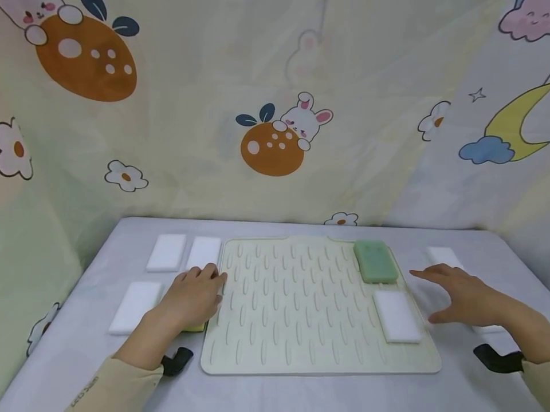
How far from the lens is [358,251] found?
0.608 metres

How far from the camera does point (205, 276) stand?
48.6 centimetres

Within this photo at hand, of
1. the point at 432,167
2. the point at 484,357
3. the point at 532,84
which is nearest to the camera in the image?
the point at 484,357

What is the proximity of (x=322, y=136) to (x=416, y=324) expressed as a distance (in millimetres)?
429

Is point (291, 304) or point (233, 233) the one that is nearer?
point (291, 304)

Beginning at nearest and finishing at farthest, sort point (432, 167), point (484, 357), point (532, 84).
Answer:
point (484, 357)
point (532, 84)
point (432, 167)

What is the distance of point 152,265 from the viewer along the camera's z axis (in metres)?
0.567

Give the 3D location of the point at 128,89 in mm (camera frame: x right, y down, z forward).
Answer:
(-244, -217, 457)

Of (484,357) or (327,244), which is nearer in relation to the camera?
(484,357)

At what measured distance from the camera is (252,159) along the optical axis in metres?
0.579

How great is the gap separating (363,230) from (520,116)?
1.354 feet

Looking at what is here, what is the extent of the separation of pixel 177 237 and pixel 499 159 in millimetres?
733

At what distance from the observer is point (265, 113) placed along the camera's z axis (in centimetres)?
50.9

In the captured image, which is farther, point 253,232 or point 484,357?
point 253,232

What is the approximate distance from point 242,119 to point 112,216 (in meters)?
0.400

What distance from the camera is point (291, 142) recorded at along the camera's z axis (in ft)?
1.758

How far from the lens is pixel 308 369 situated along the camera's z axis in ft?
1.407

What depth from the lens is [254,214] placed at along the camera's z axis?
687 millimetres

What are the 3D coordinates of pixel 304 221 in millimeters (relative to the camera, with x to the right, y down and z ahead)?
(78, 45, 694)

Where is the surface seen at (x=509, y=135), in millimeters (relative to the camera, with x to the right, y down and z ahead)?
(464, -157, 509)

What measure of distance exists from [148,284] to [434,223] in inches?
28.82

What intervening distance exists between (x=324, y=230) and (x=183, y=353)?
42.1 cm

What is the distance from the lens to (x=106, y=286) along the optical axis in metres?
0.528
